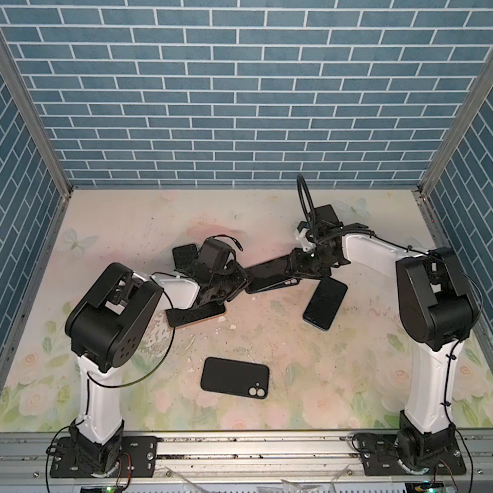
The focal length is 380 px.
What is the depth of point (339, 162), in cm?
119.9
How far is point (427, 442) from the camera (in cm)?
64.5
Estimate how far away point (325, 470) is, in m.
0.74
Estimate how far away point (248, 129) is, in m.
1.09
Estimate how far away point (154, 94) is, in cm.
100.9
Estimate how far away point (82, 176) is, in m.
1.24
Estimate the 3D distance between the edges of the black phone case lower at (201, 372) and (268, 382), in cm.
15.4
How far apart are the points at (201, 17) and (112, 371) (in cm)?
75.8
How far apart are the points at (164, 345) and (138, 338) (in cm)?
37.9
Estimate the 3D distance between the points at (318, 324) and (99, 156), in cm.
81.1
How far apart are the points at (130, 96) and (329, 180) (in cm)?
67.9
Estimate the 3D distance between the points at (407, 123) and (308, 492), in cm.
95.2
